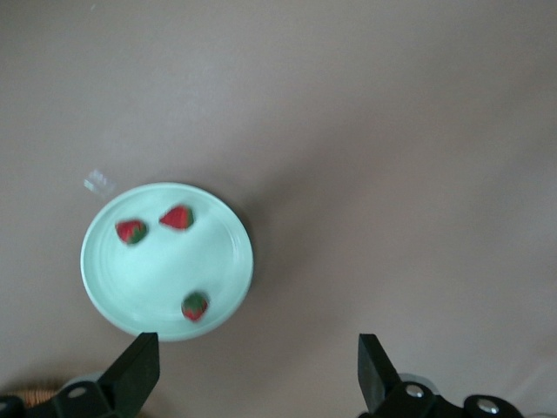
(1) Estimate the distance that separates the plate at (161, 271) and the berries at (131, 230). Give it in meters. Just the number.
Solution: 0.061
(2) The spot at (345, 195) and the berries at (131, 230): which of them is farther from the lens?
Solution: spot at (345, 195)
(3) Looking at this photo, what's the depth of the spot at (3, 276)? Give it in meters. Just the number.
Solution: 0.388
